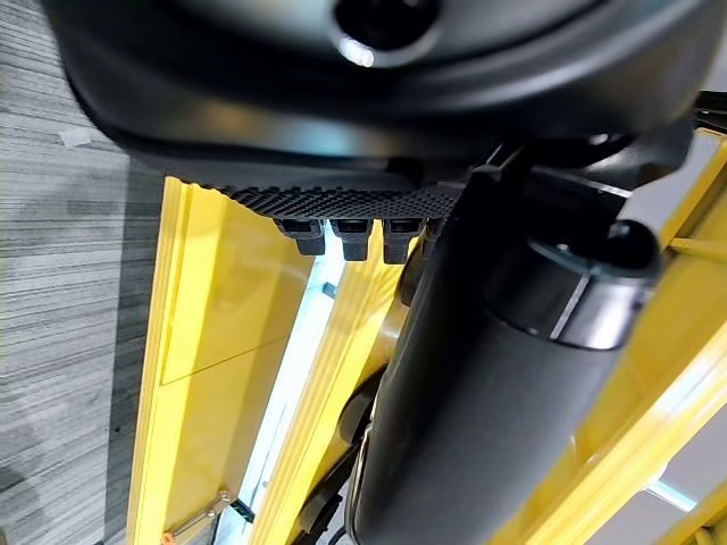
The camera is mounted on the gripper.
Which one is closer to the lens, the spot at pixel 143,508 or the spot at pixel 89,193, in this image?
The spot at pixel 89,193.

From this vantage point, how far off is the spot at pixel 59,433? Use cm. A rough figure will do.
84 centimeters.

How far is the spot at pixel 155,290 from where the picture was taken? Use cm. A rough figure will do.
69 centimeters.

